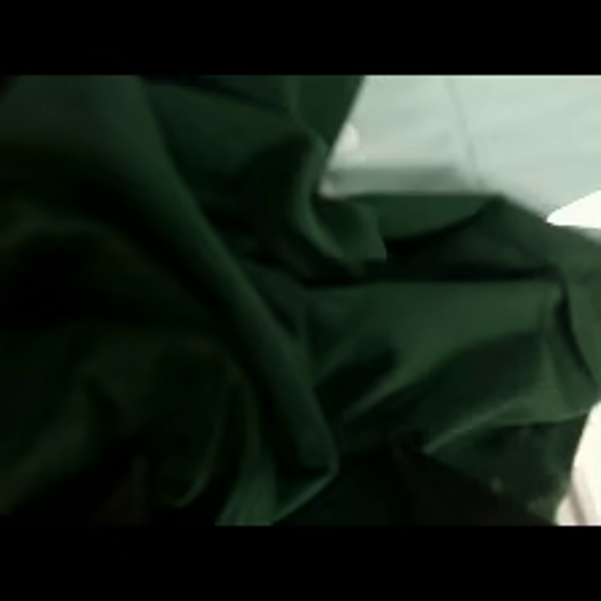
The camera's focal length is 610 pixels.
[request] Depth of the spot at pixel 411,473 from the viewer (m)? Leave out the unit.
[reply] 0.170
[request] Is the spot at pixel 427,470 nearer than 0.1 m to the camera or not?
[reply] no
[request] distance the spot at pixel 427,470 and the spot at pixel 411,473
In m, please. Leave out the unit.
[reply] 0.006
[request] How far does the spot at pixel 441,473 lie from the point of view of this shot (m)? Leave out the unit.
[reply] 0.163
